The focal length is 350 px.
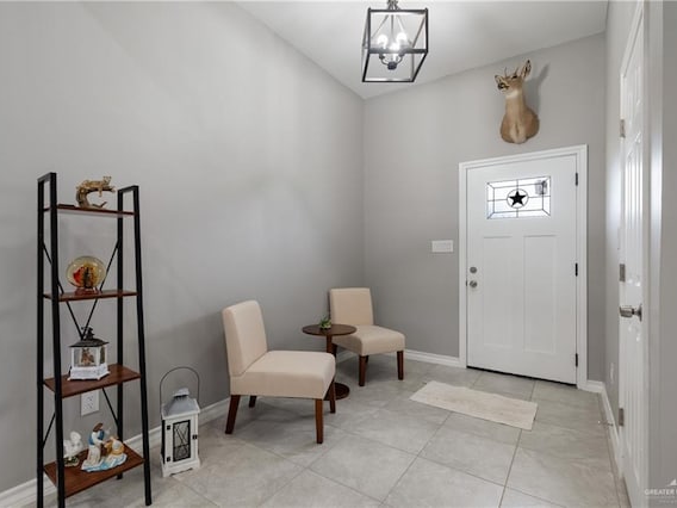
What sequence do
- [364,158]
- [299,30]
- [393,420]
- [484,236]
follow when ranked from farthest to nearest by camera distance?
[364,158], [484,236], [299,30], [393,420]

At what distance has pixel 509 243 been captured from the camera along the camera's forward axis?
3501mm

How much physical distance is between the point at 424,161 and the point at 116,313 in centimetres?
326

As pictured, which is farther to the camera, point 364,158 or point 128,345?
point 364,158

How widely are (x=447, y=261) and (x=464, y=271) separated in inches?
7.8

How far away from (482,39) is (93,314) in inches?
145

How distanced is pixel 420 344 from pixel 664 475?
3.01 m

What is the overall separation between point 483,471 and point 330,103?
11.4ft

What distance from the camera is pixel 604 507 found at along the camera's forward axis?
1.68 metres

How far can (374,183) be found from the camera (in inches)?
169

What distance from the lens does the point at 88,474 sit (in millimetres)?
1586

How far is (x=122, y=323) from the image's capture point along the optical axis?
195 cm

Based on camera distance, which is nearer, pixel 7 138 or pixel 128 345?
pixel 7 138

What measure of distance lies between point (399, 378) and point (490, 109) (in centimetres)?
281

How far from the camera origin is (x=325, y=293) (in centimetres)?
373

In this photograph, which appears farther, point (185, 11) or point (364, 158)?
point (364, 158)

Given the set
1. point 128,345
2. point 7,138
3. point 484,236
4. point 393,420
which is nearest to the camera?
point 7,138

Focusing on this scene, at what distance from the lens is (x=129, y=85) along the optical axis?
81.8 inches

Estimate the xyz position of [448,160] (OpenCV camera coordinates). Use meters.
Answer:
(1.18, -1.00, 3.80)

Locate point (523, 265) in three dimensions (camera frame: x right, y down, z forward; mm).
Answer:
(1781, 109, 3436)

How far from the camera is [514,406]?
2.80 metres

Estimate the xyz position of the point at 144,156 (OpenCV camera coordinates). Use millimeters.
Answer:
(-1198, -600, 2157)

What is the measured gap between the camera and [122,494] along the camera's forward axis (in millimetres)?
1735
